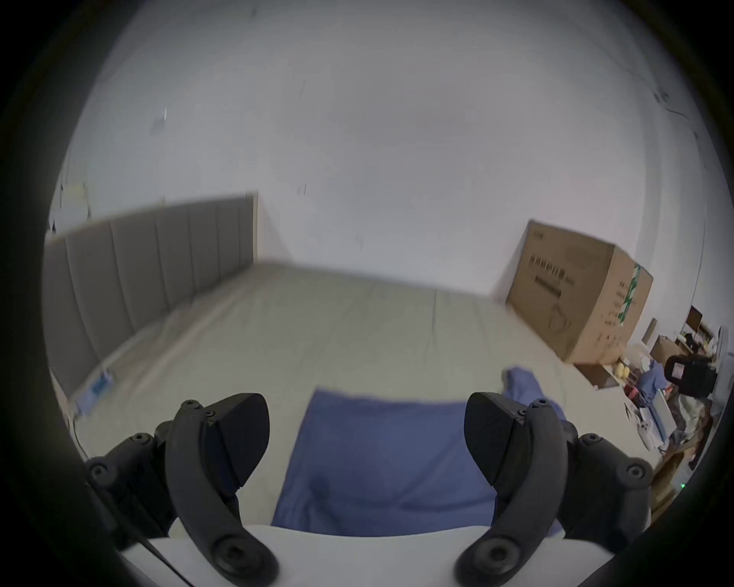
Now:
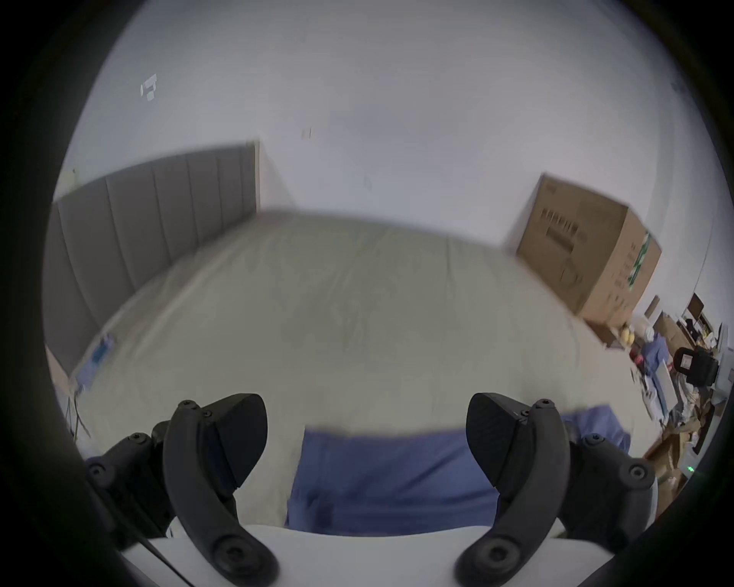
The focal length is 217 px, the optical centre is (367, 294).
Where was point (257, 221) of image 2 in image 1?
[253, 272]
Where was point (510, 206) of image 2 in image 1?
[498, 256]
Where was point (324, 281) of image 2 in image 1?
[307, 342]
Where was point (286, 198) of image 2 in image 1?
[282, 250]
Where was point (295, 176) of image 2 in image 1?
[291, 229]
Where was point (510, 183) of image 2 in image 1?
[497, 233]
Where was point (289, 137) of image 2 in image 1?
[286, 191]
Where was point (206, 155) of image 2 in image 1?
[206, 207]
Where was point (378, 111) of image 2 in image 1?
[369, 167]
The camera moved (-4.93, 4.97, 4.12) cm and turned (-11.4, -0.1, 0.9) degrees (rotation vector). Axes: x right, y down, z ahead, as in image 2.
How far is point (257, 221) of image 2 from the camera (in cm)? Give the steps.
Same point in image 1: (253, 272)
Lens distortion: too large to triangulate
Depth ≈ 75.5 cm
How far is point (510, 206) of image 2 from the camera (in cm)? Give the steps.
Same point in image 1: (498, 256)
Lens distortion: too large to triangulate
Depth ≈ 94.7 cm
